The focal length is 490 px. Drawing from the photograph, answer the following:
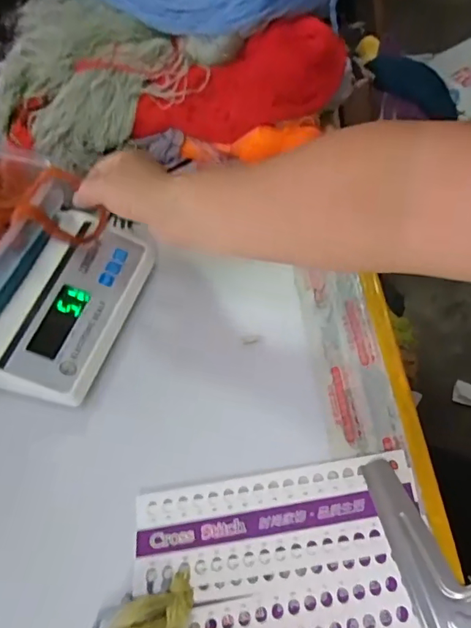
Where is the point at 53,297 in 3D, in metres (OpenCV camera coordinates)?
(-0.165, -0.006, 0.528)

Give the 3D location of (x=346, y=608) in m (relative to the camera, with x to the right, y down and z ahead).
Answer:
(0.086, 0.236, 0.343)

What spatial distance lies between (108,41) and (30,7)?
0.073 m

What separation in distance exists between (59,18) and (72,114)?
8.9cm

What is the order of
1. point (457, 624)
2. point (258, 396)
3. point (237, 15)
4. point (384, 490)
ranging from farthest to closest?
point (237, 15) > point (258, 396) > point (384, 490) > point (457, 624)

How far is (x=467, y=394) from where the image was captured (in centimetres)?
98.2

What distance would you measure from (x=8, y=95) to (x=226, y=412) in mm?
406

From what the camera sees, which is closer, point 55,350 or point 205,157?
point 55,350

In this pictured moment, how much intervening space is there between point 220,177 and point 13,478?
1.138 feet

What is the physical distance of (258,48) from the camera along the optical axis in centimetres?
58.9

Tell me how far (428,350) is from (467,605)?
0.764 m

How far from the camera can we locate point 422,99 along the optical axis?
124.3 cm

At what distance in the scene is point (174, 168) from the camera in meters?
0.682

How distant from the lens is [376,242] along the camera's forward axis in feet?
1.062

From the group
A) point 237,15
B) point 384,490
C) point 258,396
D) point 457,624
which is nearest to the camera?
point 457,624

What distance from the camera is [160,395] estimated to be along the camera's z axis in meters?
0.527

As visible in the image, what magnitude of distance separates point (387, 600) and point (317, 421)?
0.564 feet

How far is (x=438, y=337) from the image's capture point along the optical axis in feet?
3.333

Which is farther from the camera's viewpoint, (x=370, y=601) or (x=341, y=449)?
(x=341, y=449)

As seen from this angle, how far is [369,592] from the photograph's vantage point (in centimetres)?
34.5

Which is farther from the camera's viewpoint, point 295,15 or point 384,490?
point 295,15

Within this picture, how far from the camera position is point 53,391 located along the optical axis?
0.496 metres

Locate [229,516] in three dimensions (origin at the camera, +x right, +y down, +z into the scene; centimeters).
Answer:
(-0.4, 18.0, 41.2)
